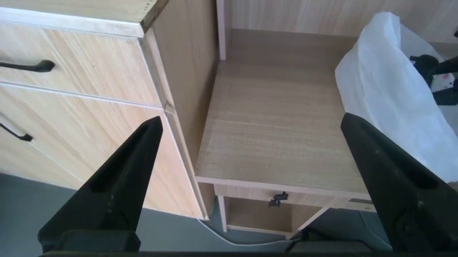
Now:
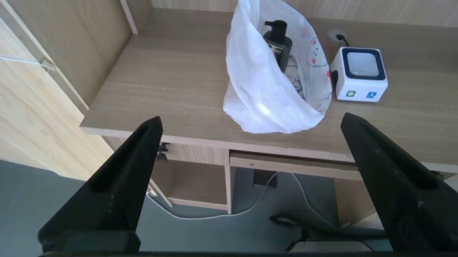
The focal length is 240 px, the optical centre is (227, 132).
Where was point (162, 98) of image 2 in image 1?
[279, 139]
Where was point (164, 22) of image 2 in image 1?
[248, 45]
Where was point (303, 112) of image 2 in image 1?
out of view
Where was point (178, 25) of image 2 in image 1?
[265, 48]
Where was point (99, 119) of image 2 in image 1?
[212, 166]
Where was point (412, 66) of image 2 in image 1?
out of view
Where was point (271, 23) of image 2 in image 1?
[416, 60]
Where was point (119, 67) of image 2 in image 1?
[217, 100]
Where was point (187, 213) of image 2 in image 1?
[242, 239]
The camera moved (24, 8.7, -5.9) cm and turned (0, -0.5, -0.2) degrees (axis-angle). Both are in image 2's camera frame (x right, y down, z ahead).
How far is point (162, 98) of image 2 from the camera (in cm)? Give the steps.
Same point in image 1: (279, 139)
Lens distortion: small
With the camera's turn undone = (279, 139) rotated by (0, 0.5, 0.2) degrees = (281, 139)
Shift in x = 281 - 162 = 119 px
Pixels from centre = 281 - 227 = 54 px
Depth = (focal length * move right - pixels from centre * move ahead) / shift = (240 * 24 - 54 * (-5.9)) / 119 = (5760 - (-318.6)) / 119 = 6078.6 / 119 = 51.1 cm
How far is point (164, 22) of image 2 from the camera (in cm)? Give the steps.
Same point in image 1: (248, 45)
Lens distortion: small
With the camera's turn undone = (248, 45) rotated by (0, 0.5, 0.2) degrees = (250, 45)
Shift in x = 250 - 164 = 86 px
Pixels from centre = 250 - 227 = 23 px
Depth = (focal length * move right - pixels from centre * move ahead) / shift = (240 * 24 - 23 * (-5.9)) / 86 = (5760 - (-135.7)) / 86 = 5895.7 / 86 = 68.6 cm
